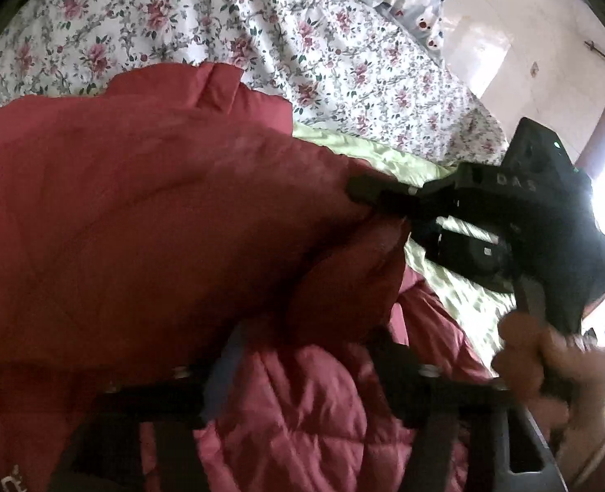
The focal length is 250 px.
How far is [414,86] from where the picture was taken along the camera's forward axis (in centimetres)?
58.9

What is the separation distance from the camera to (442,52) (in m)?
0.564

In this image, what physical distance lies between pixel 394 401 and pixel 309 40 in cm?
55.1

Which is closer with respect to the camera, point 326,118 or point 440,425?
point 440,425

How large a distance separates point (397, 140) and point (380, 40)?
31.2cm

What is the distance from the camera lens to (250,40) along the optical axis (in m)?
0.341

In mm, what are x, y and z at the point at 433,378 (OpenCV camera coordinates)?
(43, 44, 68)

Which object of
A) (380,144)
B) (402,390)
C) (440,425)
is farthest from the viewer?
(380,144)

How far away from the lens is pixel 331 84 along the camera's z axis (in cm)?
48.3

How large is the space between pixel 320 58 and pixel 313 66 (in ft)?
0.078

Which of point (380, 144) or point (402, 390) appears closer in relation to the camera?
point (402, 390)

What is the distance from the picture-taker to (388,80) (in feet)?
1.774

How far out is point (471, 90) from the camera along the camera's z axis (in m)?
0.718

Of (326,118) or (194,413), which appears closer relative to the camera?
(194,413)

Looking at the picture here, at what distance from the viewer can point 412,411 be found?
0.199 ft

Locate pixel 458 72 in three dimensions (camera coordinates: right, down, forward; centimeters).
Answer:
(57.9, -64.8, 65.0)

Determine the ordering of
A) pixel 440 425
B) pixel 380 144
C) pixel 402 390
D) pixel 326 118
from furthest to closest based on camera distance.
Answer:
1. pixel 380 144
2. pixel 326 118
3. pixel 402 390
4. pixel 440 425

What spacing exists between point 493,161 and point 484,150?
0.067 metres

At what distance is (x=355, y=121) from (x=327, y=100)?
10.6 cm

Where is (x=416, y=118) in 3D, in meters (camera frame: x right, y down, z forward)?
(0.355, -0.399, 0.667)

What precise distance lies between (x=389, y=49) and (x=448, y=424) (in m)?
0.729

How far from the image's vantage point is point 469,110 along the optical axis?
753 mm

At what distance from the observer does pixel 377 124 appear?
2.020ft
